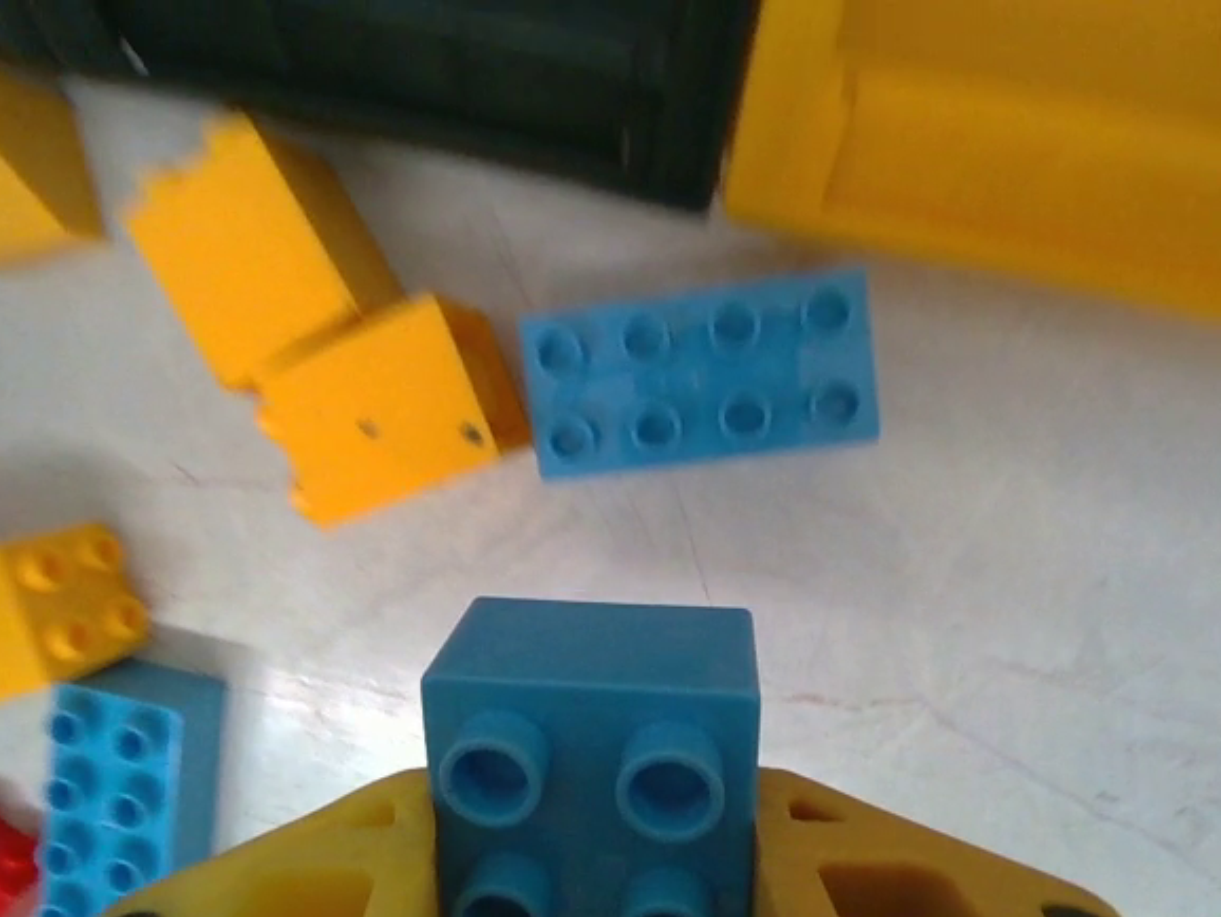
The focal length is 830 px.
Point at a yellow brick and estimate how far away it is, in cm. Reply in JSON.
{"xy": [15, 618], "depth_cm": 16.9}
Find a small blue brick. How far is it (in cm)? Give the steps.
Pixel: (706, 375)
Endpoints: (529, 395), (871, 353)
Size in pixels = √((871 − 529)² + (395 − 353)²) = 345 px
Real size ≈ 6.2 cm
Distance = focal length × real size ÷ size in pixels = 830 × 6.2 ÷ 345 = 14.9 cm
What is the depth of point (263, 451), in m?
0.189
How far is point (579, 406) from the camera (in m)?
0.156
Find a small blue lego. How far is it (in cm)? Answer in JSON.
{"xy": [134, 730], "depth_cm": 18.0}
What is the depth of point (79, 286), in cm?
19.0
